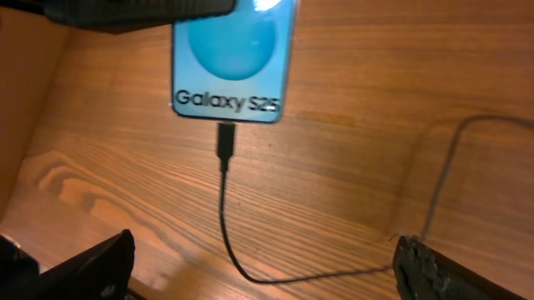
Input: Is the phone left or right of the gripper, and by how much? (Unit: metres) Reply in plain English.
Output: The lateral offset of the phone from the gripper fingertips is 0.020m left.
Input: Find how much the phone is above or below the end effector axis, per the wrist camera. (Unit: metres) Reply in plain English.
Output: The up/down move of the end effector in its own frame that lines it up with the phone is 0.060m up.
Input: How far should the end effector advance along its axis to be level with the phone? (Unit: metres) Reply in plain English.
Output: Moving straight along its axis, the tool tip reaches the level of the phone after 0.097m.
